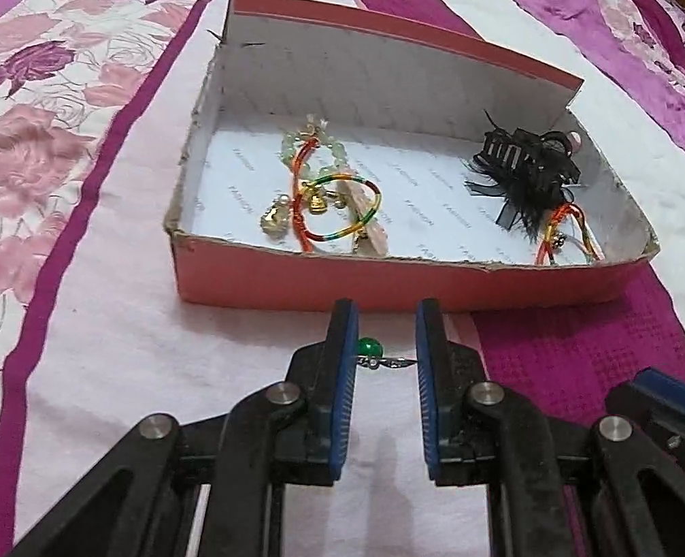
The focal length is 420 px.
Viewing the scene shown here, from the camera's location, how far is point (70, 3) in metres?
0.333

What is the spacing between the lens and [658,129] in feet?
1.525

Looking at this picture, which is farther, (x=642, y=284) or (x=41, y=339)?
(x=642, y=284)

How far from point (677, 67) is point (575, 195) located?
1188 mm

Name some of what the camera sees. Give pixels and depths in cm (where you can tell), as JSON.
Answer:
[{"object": "pink box", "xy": [390, 284], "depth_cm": 17.4}, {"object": "small green bead earring", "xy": [368, 345]}, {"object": "bedspread", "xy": [84, 376], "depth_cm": 14.6}]

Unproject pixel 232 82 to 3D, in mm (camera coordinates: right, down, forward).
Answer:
(-76, -128, 252)

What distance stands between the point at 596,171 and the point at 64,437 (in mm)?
361

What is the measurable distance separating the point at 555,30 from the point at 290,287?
892 millimetres

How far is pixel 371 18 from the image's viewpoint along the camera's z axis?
0.223 metres

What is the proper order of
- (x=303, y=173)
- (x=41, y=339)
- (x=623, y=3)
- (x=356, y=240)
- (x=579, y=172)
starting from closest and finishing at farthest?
(x=41, y=339)
(x=356, y=240)
(x=303, y=173)
(x=579, y=172)
(x=623, y=3)

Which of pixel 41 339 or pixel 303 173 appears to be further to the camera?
pixel 303 173

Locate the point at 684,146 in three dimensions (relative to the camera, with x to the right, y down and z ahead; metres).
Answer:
(0.525, -0.181, 0.459)

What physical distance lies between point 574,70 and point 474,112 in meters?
0.393

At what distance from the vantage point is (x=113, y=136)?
8.73 inches

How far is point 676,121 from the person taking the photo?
0.540 meters

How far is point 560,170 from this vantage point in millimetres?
250

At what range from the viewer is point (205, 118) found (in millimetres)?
208

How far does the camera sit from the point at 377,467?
0.154 meters
